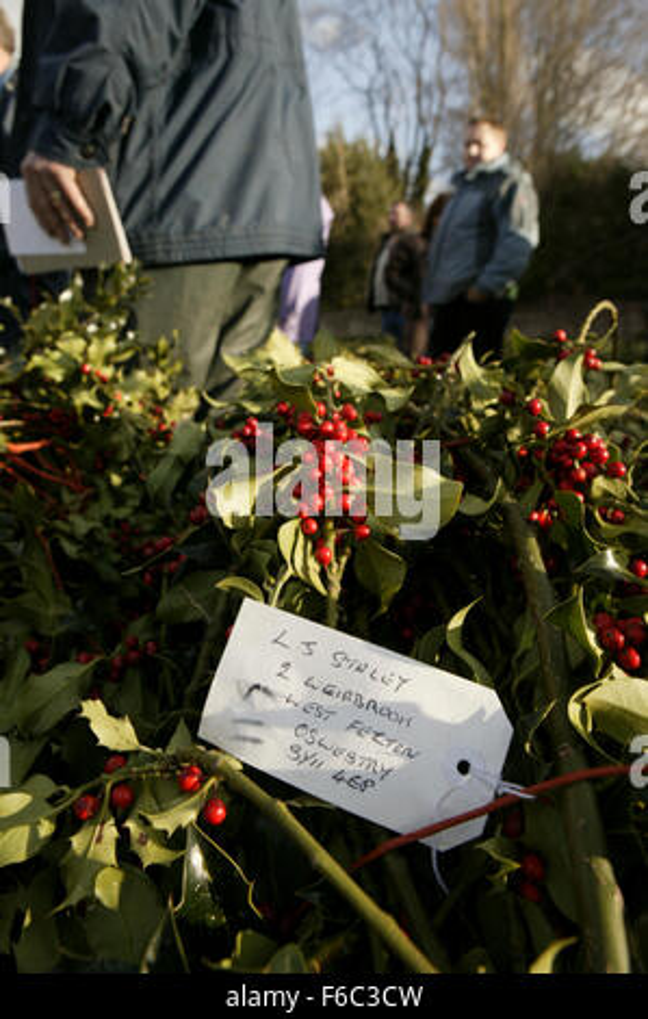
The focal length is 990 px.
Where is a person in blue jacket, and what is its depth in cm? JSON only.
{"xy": [480, 243], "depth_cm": 398.8}
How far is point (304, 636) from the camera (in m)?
0.882
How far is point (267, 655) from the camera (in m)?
0.881
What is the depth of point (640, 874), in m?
0.792
